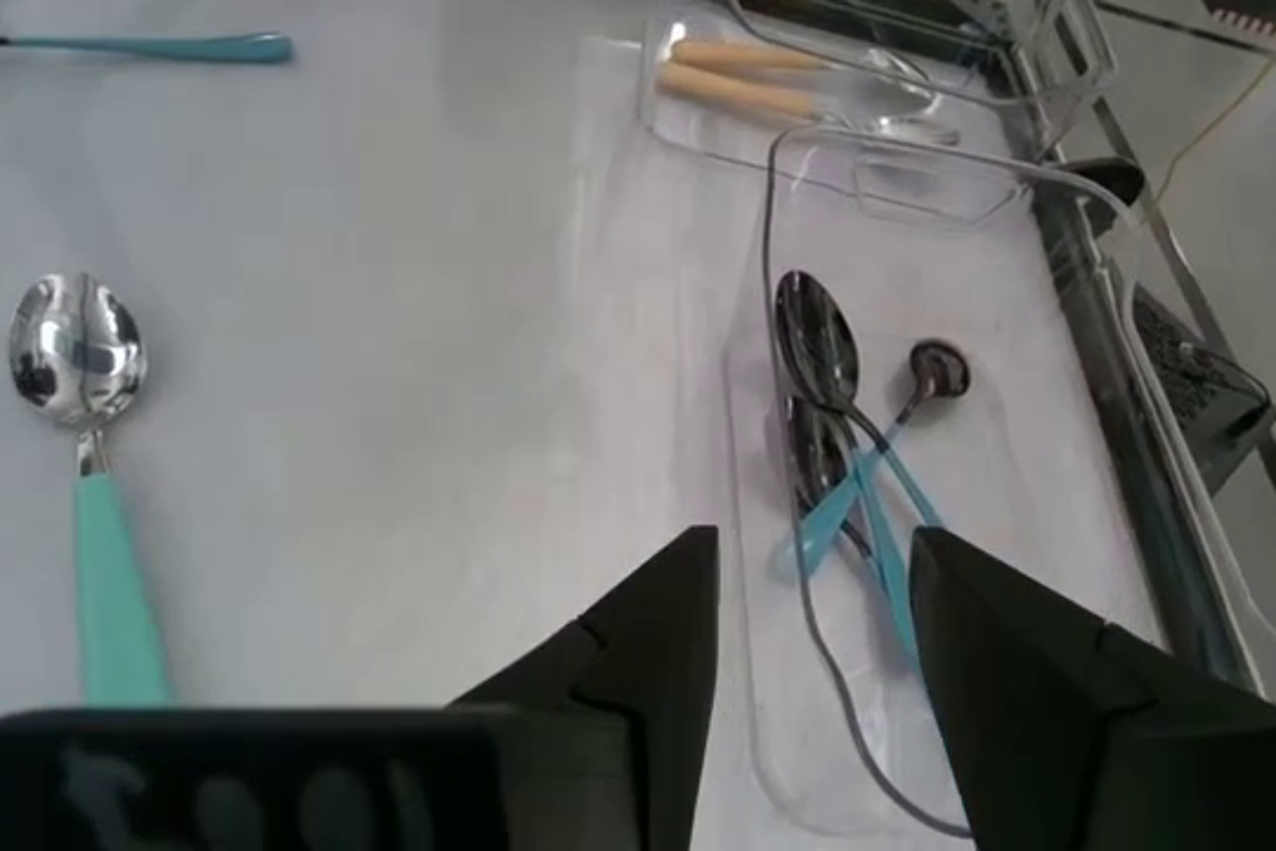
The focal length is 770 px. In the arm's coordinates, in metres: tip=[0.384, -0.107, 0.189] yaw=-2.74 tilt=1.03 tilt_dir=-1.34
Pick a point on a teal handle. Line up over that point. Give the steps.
Teal handle: pixel (116, 629)
Where the gripper would land: (611, 814)
Error right in the picture: about -0.160 m
Error up in the picture: about 0.042 m
Picture right, in the arm's axes = (cos(yaw), sin(yaw)) = (cos(-2.74), sin(-2.74)) = (-0.920, -0.391)
Picture up, in the arm's axes = (-sin(yaw), cos(yaw)) = (0.391, -0.920)
Move = error right * picture right + error up * picture up = -0.160 * (-0.920, -0.391) + 0.042 * (0.391, -0.920) = (0.164, 0.024) m
Goal = tip + move = (0.384, -0.107) + (0.164, 0.024) = (0.548, -0.083) m
Length of the move = sqrt(0.164^2 + 0.024^2) = 0.166 m
Lined up before the move (within 0.02 m)? 0.166 >= 0.02, so no
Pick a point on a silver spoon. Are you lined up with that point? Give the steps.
Silver spoon: pixel (76, 341)
Where the gripper would land: (611, 814)
Error right in the picture: about -0.217 m
Error up in the picture: about 0.146 m
Picture right, in the arm's axes = (cos(yaw), sin(yaw)) = (cos(-2.74), sin(-2.74)) = (-0.920, -0.391)
Picture up, in the arm's axes = (-sin(yaw), cos(yaw)) = (0.391, -0.920)
Move = error right * picture right + error up * picture up = -0.217 * (-0.920, -0.391) + 0.146 * (0.391, -0.920) = (0.257, -0.049) m
Goal = tip + move = (0.384, -0.107) + (0.257, -0.049) = (0.641, -0.156) m
Length of the move = sqrt(0.257^2 + (-0.049)^2) = 0.262 m
Lined up (within 0.02 m)? 0.262 >= 0.02, so no
